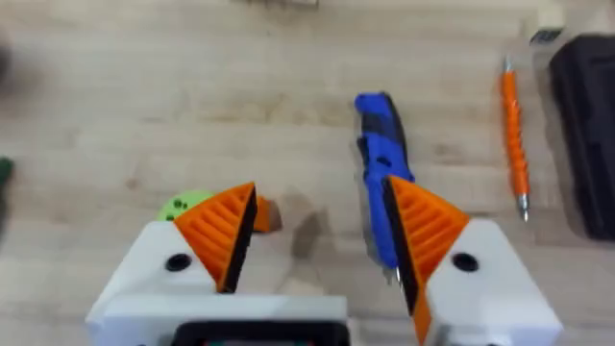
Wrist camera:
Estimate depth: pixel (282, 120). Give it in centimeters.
44.1 cm
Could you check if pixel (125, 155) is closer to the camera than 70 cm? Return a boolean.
true
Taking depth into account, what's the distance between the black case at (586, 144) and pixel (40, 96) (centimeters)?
66.5 cm
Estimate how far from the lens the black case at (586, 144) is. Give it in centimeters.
37.8 cm
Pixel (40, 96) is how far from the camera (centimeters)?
46.5 cm
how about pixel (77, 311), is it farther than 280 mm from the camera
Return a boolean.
true
